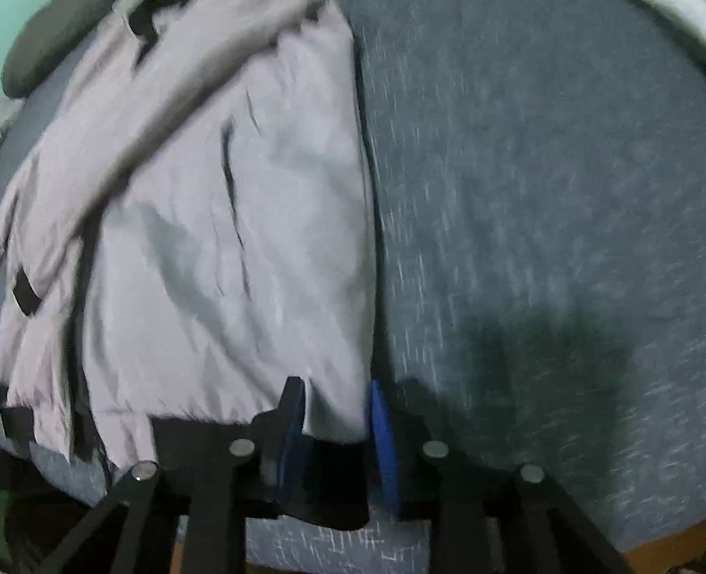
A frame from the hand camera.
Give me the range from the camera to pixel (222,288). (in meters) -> 0.168 m
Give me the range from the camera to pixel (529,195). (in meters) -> 0.160 m
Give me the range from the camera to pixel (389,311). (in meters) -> 0.165 m
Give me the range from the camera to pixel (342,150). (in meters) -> 0.164 m
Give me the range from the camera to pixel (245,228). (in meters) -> 0.168 m
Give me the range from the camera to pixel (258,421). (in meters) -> 0.094 m
